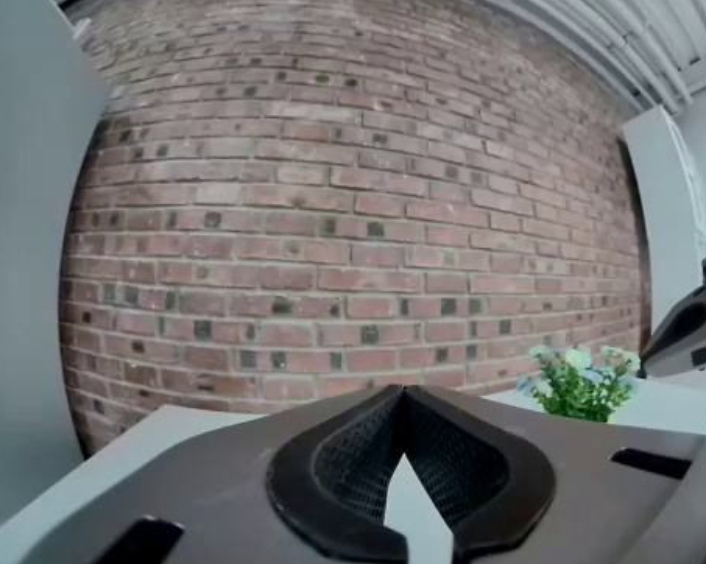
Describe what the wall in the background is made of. The wall is made of reddish bricks, some of them with dark patches.
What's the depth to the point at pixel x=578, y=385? Roughly 225 mm.
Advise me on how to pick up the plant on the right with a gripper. Approach it gently and grip low down, by its base or container if you can reach it, so the blooms and leaves aren't crushed.
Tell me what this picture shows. A wide-angle view past a dark gripper shows a white surface with a green plant bearing pale blue and white flowers, in front of a brick wall.
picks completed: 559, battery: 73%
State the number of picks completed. The number of picks completed is 559.
